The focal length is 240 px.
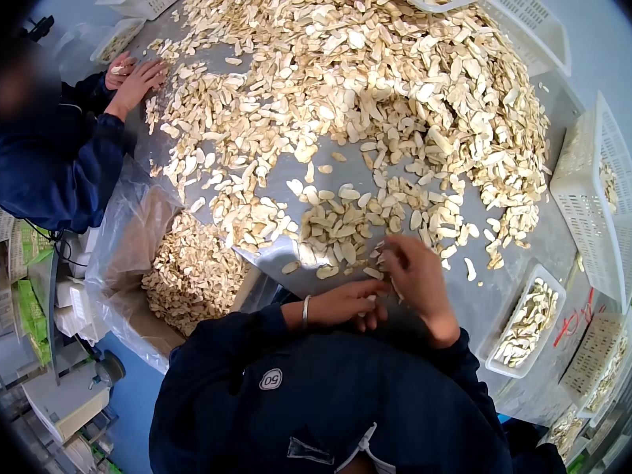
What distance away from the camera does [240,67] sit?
16.64 inches

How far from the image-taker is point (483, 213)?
40.2cm

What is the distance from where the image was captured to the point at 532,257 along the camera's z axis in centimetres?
39.7

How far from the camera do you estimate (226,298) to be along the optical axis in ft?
2.495

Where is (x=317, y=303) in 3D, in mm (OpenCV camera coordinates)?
(2, 99, 348)

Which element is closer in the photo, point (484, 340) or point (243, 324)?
point (243, 324)

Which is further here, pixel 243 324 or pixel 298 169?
pixel 298 169

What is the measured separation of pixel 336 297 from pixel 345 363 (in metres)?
0.121

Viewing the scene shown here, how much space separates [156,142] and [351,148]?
42.5 centimetres

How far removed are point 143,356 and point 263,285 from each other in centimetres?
43.3

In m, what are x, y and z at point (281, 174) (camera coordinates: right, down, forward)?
(-0.061, -0.109, 0.410)

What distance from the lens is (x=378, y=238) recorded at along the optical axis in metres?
0.406

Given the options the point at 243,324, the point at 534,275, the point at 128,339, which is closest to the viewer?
the point at 243,324

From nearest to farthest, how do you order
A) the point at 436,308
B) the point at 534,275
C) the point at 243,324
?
the point at 436,308, the point at 243,324, the point at 534,275

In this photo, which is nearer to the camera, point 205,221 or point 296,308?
point 296,308

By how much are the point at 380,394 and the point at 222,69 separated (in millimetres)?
647

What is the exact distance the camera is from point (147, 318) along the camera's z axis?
63.5cm

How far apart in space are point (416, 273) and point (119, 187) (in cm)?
72.2

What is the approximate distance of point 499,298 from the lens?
1.328 ft

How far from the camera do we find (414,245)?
324mm

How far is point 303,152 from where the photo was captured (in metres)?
0.401

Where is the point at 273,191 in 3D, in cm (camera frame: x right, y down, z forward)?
(-7.4, -7.8, 41.2)

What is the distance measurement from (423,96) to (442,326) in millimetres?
360
